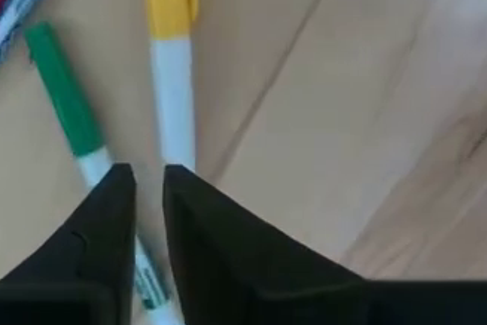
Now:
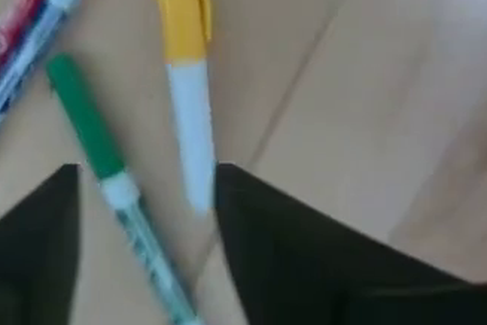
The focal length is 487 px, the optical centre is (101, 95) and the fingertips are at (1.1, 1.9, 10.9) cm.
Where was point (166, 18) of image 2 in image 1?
out of view
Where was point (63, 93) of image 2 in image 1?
[42, 65]
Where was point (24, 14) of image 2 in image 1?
out of view
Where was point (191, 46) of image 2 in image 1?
[175, 22]
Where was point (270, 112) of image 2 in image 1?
[252, 94]
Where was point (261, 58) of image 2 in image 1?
[246, 39]
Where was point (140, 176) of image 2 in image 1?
[118, 154]
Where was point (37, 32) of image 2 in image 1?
[18, 0]
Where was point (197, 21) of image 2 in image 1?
out of view
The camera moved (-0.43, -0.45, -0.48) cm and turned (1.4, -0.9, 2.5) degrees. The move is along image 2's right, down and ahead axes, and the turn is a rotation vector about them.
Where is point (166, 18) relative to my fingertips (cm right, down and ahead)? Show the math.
In image 1: out of view, so can't triangulate
Depth ≈ 14.6 cm
Right of the camera = (x − centre x) × depth / focal length = (166 − 101) × 14.6 / 487 = 1.9 cm
Down from the camera = (y − centre y) × depth / focal length = (18 − 95) × 14.6 / 487 = -2.3 cm
From the fingertips = (right, down, depth) − fingertips = (1.9, -2.3, 14.6) − (1.1, 1.9, 10.9) = (0.8, -4.2, 3.7) cm
Between the fingers? no
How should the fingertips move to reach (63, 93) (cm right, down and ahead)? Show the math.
In image 1: (42, 65)
Lens distortion: small
Without the rotation = (42, 65) rotated by (-1.4, 0.9, -2.5) degrees = (49, 79)
Disparity in x = 49 − 63 = -14 px
Pixels from centre = 49 − 101 = -52 px
Depth = (focal length × move right − pixels from centre × move ahead) / disparity = (487 × (-0.43) − (-52) × (-0.48)) / (-14) = (-209.41 − 24.96) / (-14) = -234.37 / (-14) = 16.7 cm
Right of the camera = (x − centre x) × depth / focal length = (63 − 101) × 16.7 / 487 = -1.3 cm
Down from the camera = (y − centre y) × depth / focal length = (93 − 95) × 16.7 / 487 = -0.1 cm
From the fingertips = (right, down, depth) − fingertips = (-1.3, -0.1, 16.7) − (1.1, 1.9, 10.9) = (-2.4, -2.0, 5.8) cm
Between the fingers? no
